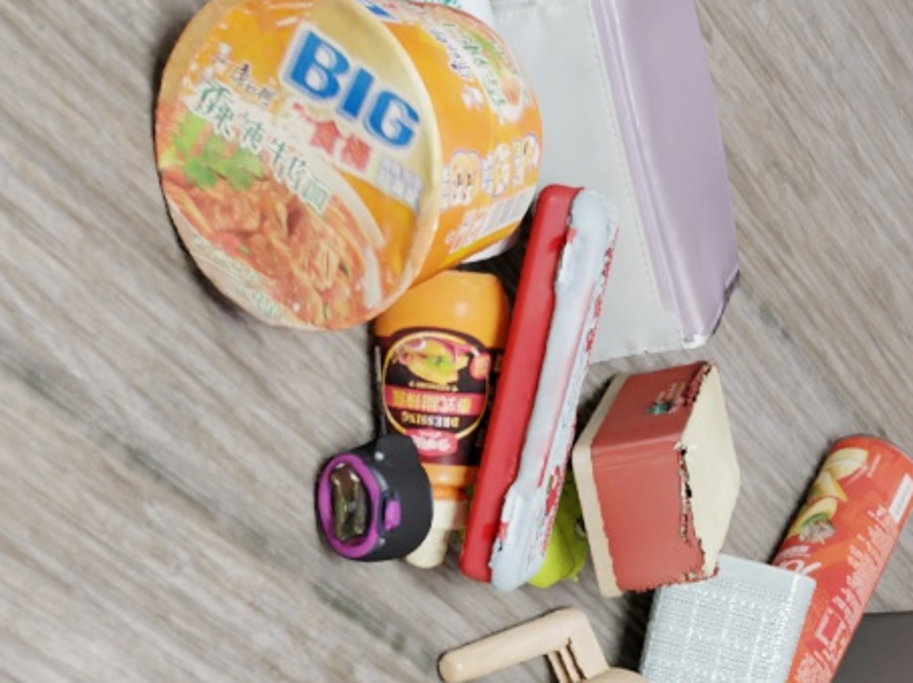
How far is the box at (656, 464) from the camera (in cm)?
101.1
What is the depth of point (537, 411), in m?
0.887
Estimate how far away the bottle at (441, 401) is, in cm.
92.1
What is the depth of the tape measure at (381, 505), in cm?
88.5
